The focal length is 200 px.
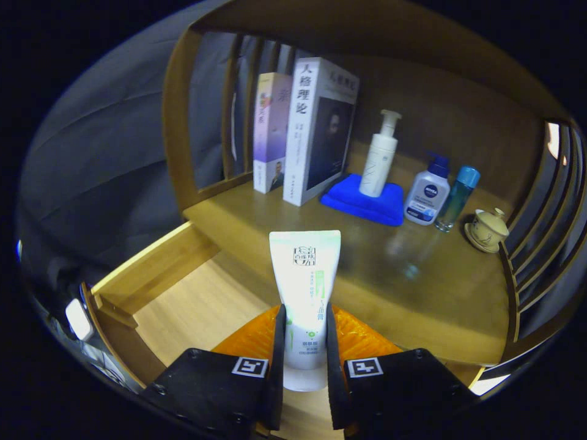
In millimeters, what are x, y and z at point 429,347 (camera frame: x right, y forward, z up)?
(126, 117, -139)

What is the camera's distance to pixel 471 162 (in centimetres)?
24.8

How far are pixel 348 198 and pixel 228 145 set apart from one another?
227 millimetres

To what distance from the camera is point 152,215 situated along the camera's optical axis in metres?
0.772

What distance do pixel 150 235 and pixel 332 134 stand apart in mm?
966

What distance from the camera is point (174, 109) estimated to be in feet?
0.642

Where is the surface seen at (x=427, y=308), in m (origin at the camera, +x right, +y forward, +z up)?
(0.141, 0.157, -0.108)

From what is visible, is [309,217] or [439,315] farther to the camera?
[309,217]

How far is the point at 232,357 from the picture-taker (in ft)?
0.205

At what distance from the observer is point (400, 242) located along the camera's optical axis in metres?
0.251

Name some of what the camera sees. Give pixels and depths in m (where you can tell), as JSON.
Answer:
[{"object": "pulled-out drawer", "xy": [158, 269], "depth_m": 0.265}, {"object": "small lidded cup", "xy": [487, 229]}, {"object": "blue-capped lotion bottle", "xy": [427, 192], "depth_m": 0.250}, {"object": "blue cloth", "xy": [367, 201], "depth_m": 0.296}, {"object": "white pump bottle", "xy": [378, 159], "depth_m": 0.281}, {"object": "slim teal bottle", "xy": [458, 195], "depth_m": 0.233}]

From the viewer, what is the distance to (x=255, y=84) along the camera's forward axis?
0.868 ft

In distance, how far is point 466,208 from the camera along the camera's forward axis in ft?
0.956

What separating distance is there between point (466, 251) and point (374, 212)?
18.0 cm

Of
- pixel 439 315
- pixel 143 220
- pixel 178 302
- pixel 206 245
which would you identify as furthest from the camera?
pixel 143 220

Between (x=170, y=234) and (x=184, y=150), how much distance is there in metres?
0.151

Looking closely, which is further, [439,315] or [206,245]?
[206,245]

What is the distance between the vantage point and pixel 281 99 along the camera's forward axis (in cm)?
25.2
